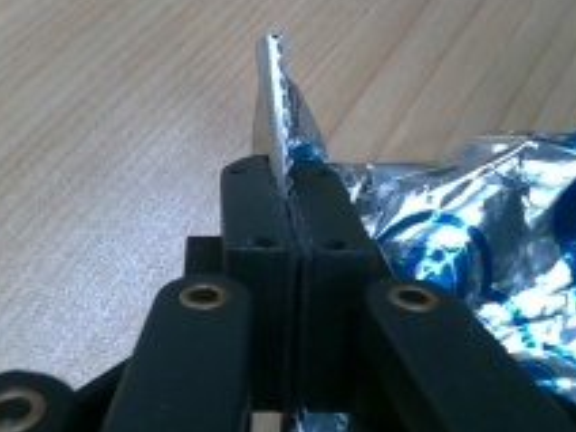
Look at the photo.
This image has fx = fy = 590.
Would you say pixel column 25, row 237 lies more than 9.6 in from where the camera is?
no
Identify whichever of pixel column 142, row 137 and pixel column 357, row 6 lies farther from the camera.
pixel column 357, row 6
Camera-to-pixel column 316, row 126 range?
about 5.2 in
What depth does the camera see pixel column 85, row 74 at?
about 5.3 in
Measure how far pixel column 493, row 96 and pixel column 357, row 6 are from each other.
about 1.6 in
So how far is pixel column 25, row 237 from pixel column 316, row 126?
about 2.7 in
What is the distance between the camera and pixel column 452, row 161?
about 5.1 in
